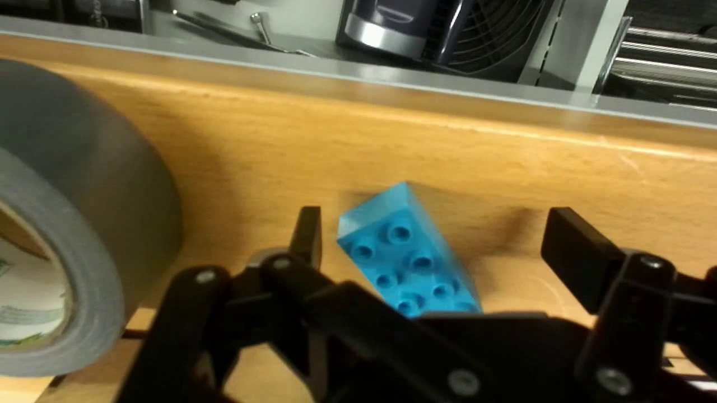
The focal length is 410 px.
> What is the distance between the camera and pixel (145, 186)?
About 153mm
> What's the depth to the blue Lego @ (409, 258)?
About 159mm
> How far into the scene is pixel (422, 385), counting from the camera?
About 69mm
